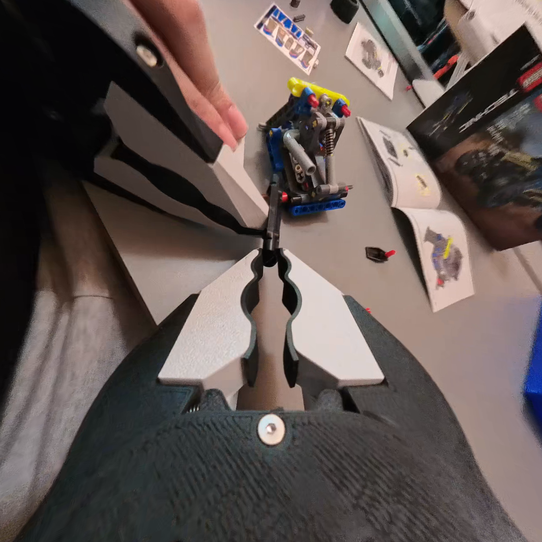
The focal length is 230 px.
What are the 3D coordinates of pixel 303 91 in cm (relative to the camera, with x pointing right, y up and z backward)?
(2.2, 12.3, -15.6)

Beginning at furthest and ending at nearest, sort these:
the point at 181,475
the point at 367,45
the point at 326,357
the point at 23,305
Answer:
1. the point at 367,45
2. the point at 23,305
3. the point at 326,357
4. the point at 181,475

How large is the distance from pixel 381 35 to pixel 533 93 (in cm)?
34.1

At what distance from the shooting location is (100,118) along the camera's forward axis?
10.0cm

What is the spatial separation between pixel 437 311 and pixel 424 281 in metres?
0.036

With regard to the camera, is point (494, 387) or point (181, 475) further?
point (494, 387)

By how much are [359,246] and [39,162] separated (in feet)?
0.861

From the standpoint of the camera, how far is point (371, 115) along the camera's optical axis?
0.329 meters

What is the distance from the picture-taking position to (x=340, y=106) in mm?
170

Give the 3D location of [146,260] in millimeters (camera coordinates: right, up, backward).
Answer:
(-74, 6, -135)

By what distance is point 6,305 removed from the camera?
108 mm

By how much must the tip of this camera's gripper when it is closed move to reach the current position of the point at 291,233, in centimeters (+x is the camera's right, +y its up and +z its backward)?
(1.7, 1.8, -4.1)

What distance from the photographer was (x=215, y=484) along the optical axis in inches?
1.66

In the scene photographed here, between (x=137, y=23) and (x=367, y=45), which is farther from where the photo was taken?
(x=367, y=45)

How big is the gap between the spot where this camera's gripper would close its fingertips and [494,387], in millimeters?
313

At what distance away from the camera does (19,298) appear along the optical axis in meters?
0.116

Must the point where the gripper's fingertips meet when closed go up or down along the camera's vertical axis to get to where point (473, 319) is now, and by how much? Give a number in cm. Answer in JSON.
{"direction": "down", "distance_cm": 7.5}

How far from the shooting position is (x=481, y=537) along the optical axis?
0.121ft

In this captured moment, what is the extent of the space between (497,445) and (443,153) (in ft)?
1.231

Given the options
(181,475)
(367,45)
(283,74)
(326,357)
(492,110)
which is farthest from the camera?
(367,45)

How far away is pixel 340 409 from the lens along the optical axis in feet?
0.186

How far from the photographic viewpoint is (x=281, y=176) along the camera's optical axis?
0.671 feet

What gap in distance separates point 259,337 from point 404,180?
26.8cm

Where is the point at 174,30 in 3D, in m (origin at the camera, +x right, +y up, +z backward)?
(-0.037, 0.092, -0.087)

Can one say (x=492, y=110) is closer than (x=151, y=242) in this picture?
No

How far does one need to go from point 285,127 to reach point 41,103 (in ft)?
0.519

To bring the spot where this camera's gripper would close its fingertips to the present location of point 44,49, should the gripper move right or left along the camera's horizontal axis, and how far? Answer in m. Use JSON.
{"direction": "left", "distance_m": 0.071}
